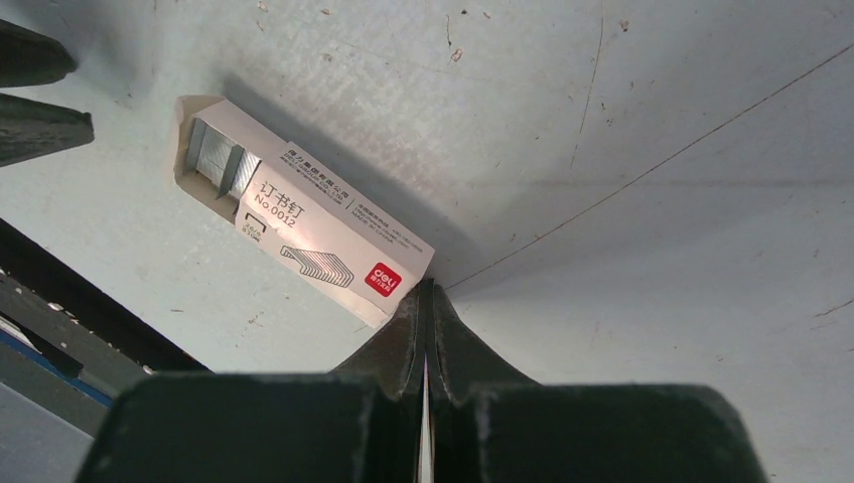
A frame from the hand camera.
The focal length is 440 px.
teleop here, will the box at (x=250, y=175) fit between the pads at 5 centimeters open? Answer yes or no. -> Yes.
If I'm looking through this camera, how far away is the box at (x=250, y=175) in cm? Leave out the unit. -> 12.2
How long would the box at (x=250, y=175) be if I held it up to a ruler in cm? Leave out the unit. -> 7.6
